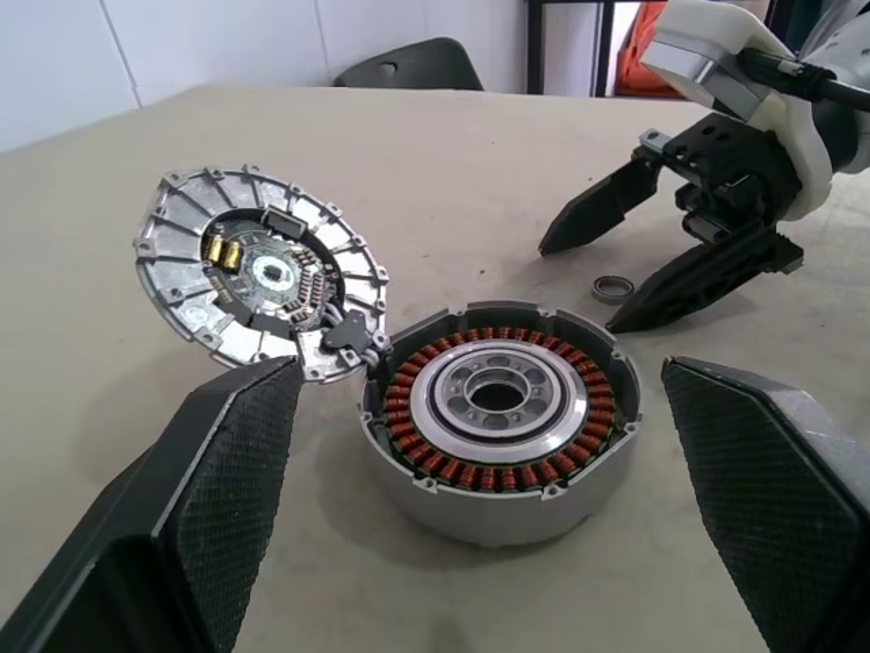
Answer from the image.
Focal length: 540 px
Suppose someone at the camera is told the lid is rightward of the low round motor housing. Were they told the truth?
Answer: no
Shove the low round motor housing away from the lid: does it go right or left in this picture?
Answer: right
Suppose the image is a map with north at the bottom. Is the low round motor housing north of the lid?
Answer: yes
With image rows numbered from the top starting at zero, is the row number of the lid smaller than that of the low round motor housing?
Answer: yes
